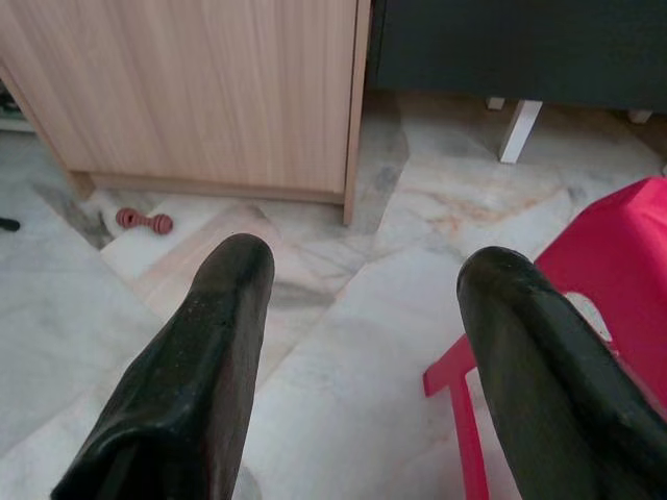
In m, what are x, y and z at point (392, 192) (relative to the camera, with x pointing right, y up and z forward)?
(0.123, 0.123, 0.933)

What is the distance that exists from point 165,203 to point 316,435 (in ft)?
1.840

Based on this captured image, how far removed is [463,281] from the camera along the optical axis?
0.344 feet

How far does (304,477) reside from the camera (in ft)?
1.854

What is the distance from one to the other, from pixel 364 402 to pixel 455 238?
0.390 meters

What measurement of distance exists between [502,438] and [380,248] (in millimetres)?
750

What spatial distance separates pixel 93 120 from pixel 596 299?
77.4cm

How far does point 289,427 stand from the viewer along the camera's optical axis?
0.606 metres

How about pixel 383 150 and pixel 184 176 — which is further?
pixel 383 150

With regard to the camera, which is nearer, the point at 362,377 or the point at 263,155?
the point at 362,377

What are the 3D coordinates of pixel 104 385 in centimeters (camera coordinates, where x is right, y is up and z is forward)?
(-35.0, -20.8, 63.7)

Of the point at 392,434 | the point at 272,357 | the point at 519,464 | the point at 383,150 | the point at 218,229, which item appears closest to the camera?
the point at 519,464

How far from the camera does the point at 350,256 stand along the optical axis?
81.4 centimetres

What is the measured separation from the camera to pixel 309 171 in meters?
0.766

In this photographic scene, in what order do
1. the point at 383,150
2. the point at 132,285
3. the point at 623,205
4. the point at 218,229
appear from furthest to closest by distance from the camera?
the point at 383,150
the point at 218,229
the point at 132,285
the point at 623,205

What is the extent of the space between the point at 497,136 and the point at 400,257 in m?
0.495

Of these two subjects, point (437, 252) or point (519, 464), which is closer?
point (519, 464)

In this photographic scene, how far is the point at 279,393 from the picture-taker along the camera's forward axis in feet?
2.095

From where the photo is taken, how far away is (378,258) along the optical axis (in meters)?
0.815

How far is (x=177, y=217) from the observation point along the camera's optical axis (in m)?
0.859

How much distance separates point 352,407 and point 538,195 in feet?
2.098

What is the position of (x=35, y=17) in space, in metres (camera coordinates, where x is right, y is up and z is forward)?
(-0.419, 0.323, 0.591)

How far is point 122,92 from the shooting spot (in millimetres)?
672
